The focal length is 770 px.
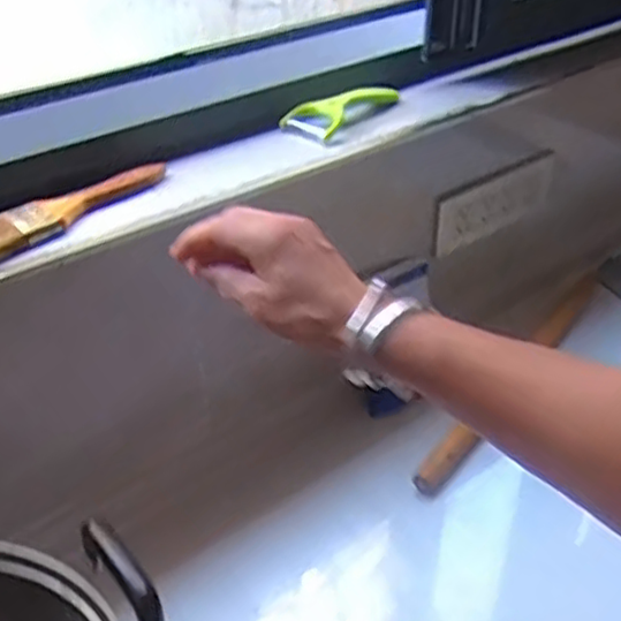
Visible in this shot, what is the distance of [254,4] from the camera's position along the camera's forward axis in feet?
7.88

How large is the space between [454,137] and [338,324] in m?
1.01

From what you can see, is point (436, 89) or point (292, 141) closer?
point (292, 141)

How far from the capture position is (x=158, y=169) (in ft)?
2.18

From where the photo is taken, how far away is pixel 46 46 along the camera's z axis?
2261 millimetres

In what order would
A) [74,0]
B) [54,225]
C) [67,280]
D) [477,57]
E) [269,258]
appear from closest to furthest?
1. [269,258]
2. [54,225]
3. [67,280]
4. [477,57]
5. [74,0]

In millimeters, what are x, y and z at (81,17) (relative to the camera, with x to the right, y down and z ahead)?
(-675, -861, 2261)

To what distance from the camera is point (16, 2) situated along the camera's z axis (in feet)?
7.11

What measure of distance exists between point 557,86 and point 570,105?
2.67 inches

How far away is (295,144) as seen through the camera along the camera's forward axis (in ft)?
2.34

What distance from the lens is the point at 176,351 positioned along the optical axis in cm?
73.2

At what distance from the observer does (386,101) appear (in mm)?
778

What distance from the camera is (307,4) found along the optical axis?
242.6 cm

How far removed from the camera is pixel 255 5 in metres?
2.41

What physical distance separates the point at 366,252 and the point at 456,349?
1.415 ft

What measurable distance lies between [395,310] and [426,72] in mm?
483

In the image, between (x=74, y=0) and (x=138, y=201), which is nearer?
(x=138, y=201)

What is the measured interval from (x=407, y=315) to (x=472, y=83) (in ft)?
1.60

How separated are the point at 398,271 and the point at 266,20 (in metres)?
1.84

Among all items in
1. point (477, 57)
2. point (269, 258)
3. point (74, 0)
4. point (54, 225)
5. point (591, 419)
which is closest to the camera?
point (591, 419)

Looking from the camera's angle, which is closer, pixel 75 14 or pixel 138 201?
pixel 138 201

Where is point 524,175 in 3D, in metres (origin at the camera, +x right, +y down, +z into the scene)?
(0.242, -0.152, 0.878)

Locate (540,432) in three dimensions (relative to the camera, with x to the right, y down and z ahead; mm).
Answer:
(110, 59, 370)
